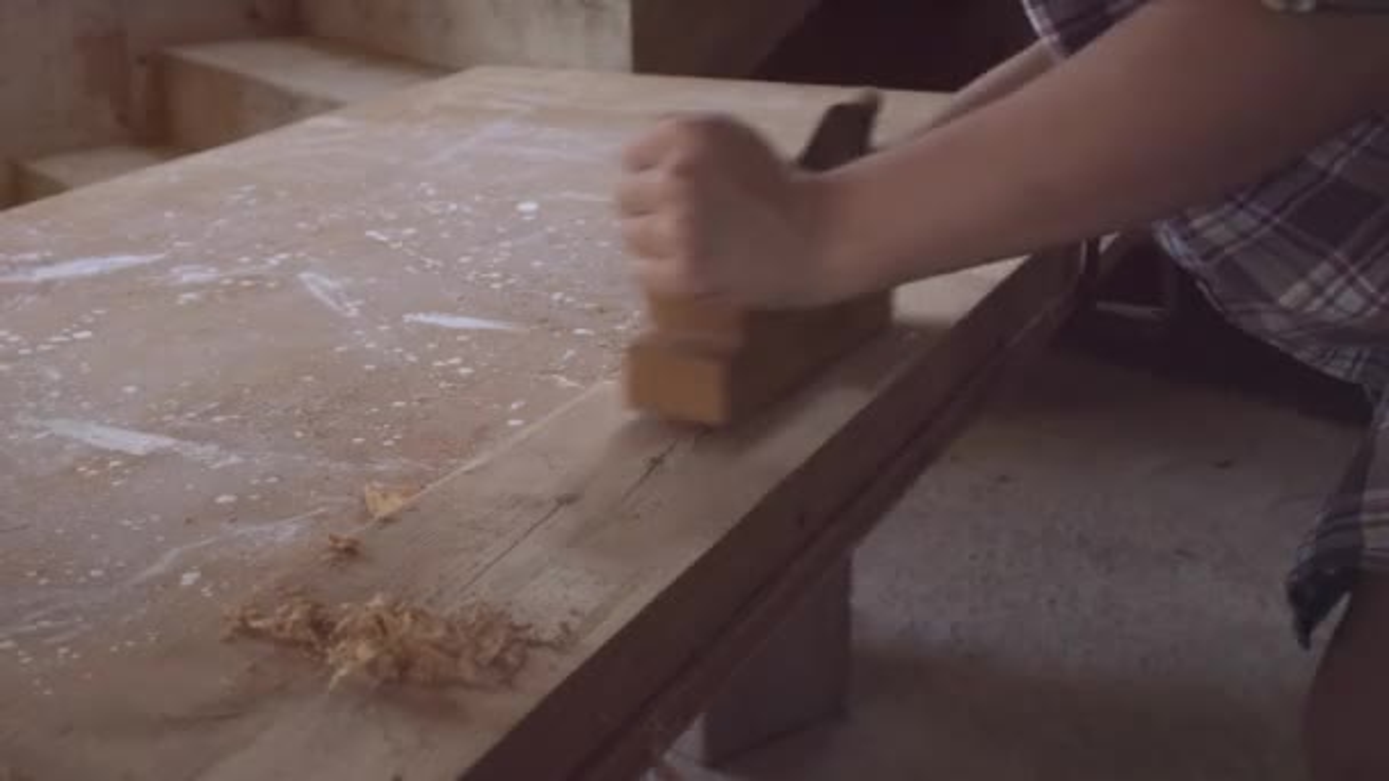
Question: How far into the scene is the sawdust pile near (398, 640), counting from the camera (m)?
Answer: 1.031

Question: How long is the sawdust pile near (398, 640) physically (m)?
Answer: 0.143

